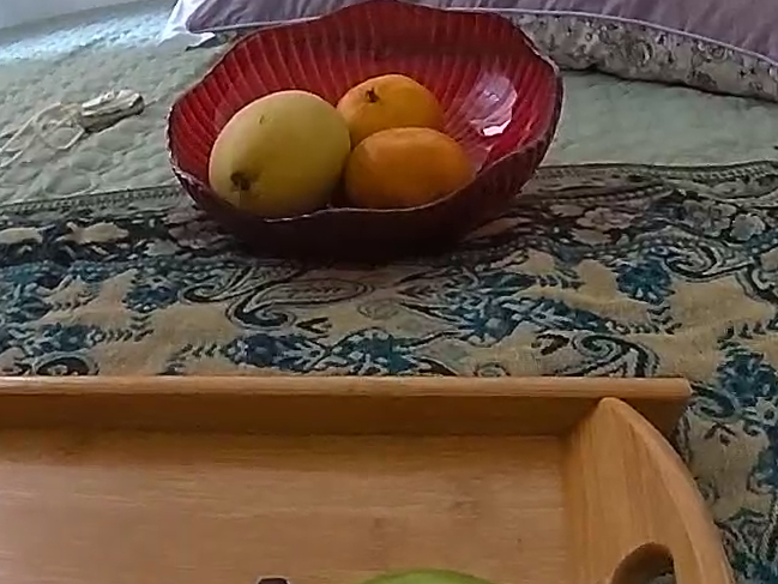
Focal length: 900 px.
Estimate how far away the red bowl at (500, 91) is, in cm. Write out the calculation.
Real size: about 21.3 cm
Edge pixels: (175, 170), (562, 95)
Size in pixels = sqrt((562 - 175)^2 + (170 - 95)^2) = 394 px
Depth = focal length * real size / size in pixels = 900 * 21.3 / 394 = 48.7 cm
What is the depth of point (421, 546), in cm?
25.5
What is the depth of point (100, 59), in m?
1.028
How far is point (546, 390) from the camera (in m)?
0.290
